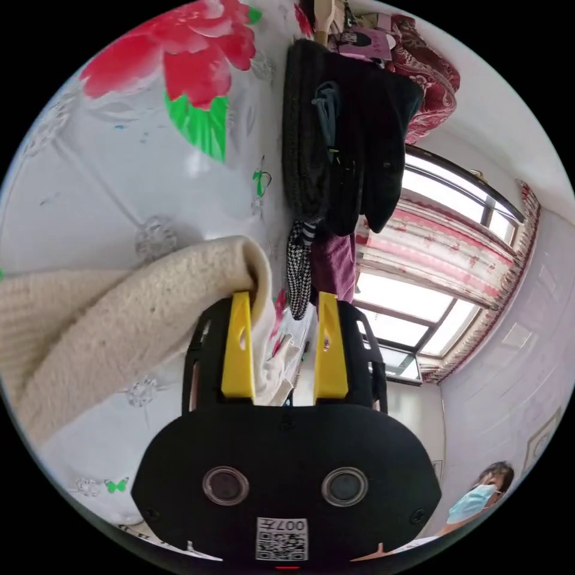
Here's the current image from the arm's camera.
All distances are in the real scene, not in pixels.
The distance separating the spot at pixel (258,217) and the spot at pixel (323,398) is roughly 0.21 m.
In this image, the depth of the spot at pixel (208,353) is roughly 0.07 m.
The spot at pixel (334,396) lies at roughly 0.06 m from the camera.
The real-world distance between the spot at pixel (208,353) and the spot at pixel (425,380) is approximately 3.36 m.
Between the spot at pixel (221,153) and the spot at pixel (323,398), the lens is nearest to the spot at pixel (323,398).
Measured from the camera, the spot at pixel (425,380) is 2.04 m away.
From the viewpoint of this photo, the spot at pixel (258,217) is 0.21 m away.
